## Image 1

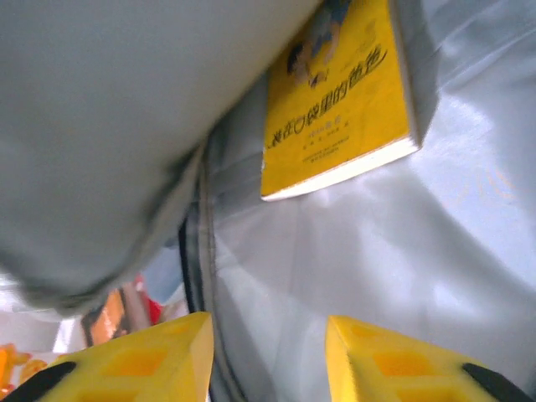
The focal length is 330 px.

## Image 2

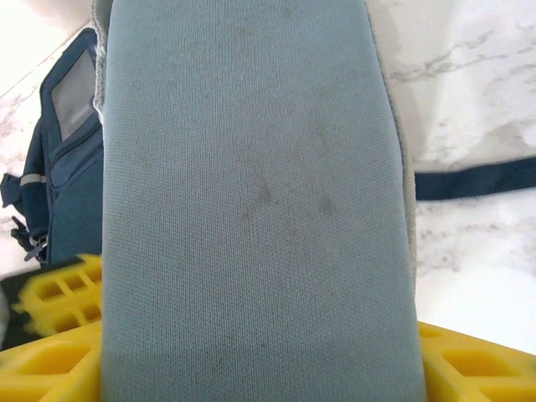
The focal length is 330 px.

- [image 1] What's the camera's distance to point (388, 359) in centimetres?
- about 7.1cm
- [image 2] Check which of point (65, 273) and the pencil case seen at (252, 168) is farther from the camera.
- point (65, 273)
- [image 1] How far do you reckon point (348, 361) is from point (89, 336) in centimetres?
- about 54.0cm
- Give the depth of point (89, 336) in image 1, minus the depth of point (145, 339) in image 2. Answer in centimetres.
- 43.4cm
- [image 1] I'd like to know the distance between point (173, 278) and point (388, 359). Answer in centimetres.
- about 30.4cm
